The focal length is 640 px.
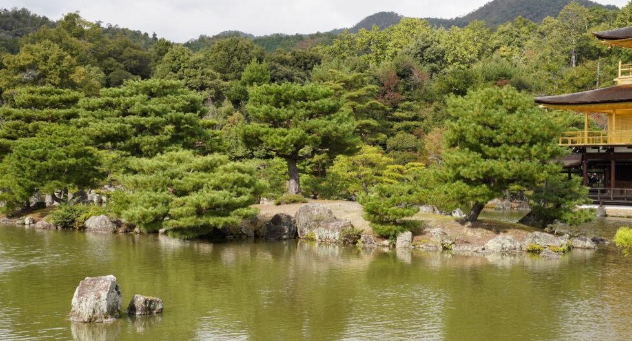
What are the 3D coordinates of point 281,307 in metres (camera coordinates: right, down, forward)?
(-0.73, 2.86, 13.34)

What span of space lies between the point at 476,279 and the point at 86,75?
116ft

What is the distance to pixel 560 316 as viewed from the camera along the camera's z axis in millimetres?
12689

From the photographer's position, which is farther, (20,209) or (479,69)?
(479,69)

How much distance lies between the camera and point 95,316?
474 inches

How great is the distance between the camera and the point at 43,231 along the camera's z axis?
25175 millimetres

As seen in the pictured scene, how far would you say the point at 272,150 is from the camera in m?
26.8

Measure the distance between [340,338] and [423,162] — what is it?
25963 millimetres

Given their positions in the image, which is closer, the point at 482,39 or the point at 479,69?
the point at 479,69

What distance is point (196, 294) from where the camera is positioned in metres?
14.5

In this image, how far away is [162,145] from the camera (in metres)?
26.5

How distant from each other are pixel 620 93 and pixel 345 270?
61.8ft

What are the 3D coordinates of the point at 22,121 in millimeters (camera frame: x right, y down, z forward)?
(-14013, -2325, 30629)

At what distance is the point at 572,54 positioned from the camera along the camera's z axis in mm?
57433

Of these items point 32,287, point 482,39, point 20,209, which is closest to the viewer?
point 32,287

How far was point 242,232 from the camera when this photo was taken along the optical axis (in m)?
23.7

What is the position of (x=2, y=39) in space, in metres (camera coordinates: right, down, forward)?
(-32.20, -13.44, 66.05)

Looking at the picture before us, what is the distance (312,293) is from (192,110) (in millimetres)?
15769

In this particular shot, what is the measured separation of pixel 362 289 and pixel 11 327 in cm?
750

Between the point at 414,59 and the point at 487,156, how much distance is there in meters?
31.6

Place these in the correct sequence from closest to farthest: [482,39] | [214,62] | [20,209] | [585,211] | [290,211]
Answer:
[585,211], [290,211], [20,209], [214,62], [482,39]

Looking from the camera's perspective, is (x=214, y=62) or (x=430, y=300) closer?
(x=430, y=300)

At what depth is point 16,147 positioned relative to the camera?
2776 cm
